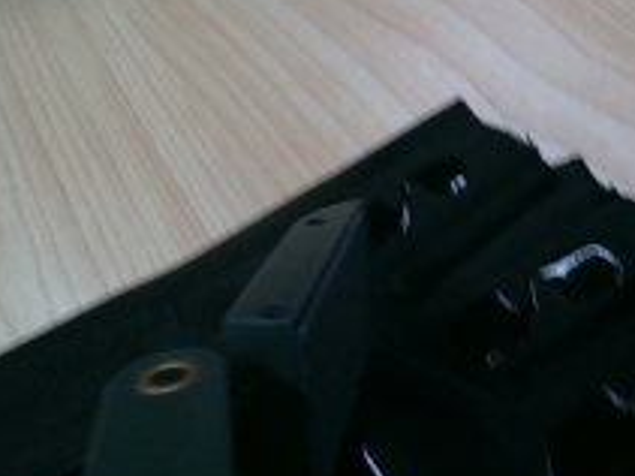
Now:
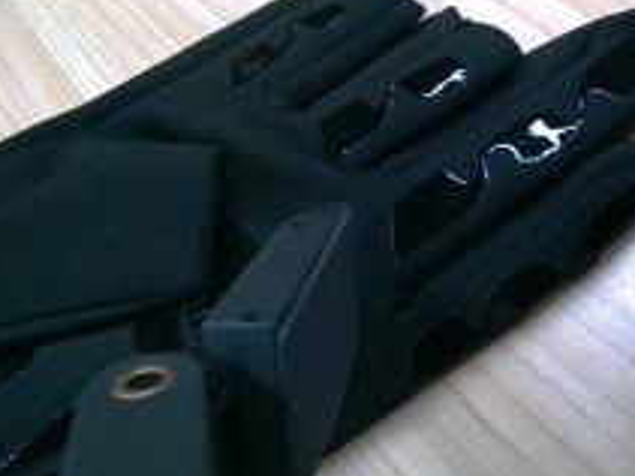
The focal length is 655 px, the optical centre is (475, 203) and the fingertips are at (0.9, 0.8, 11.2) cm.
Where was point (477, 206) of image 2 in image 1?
out of view
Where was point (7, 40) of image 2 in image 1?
[120, 144]
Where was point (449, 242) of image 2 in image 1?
out of view
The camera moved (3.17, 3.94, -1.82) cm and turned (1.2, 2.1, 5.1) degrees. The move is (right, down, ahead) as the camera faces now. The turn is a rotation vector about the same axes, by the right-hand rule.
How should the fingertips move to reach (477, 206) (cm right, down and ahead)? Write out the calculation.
Same point in image 1: out of view, so can't triangulate
Depth ≈ 12.5 cm
Right of the camera = (x − centre x) × depth ÷ focal length = (477 − 475) × 12.5 ÷ 655 = 0.0 cm
Down from the camera = (y − centre y) × depth ÷ focal length = (206 − 203) × 12.5 ÷ 655 = 0.1 cm
Offset = (right, down, depth) − fingertips = (0.0, 0.1, 12.5) − (0.9, 0.8, 11.2) = (-0.9, -0.7, 1.3) cm
If I closed now, would that point be between the fingertips? maybe
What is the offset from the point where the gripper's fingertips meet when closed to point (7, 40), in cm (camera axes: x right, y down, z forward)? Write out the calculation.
Same point in image 1: (120, 144)
Lens distortion: small
Corrected for the turn = (120, 144) rotated by (-1.2, -2.1, -5.1) degrees = (85, 190)
Shift in y = 190 − 40 = 150 px
Pixels from centre = 190 − 203 = -13 px
Depth = (focal length × move down − pixels from centre × move ahead) ÷ shift = (655 × 3.94 − (-13) × (-1.82)) ÷ 150 = (2580.7 − 23.66) ÷ 150 = 2557.04 ÷ 150 = 17.0 cm
Right of the camera ≈ -12.3 cm
Down from the camera ≈ -4.3 cm
Offset = (right, down, depth) − fingertips = (-12.3, -4.3, 17.0) − (0.9, 0.8, 11.2) = (-13.2, -5.1, 5.8) cm
If I closed now, would that point be between the fingertips? no
